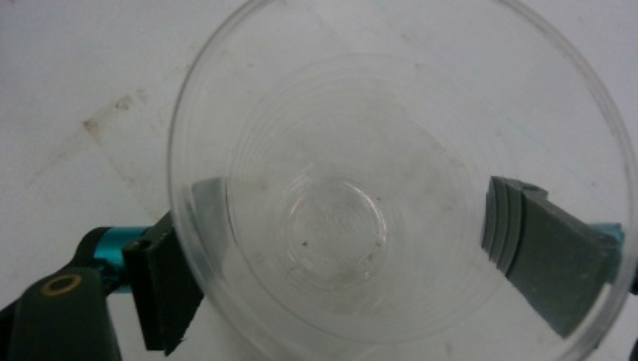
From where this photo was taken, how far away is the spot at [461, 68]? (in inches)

6.7

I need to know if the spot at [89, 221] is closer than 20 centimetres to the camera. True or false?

true

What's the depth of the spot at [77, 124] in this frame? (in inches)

5.8

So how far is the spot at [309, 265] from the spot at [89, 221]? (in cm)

9.2

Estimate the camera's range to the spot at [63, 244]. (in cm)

13.1

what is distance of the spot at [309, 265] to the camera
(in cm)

13.4

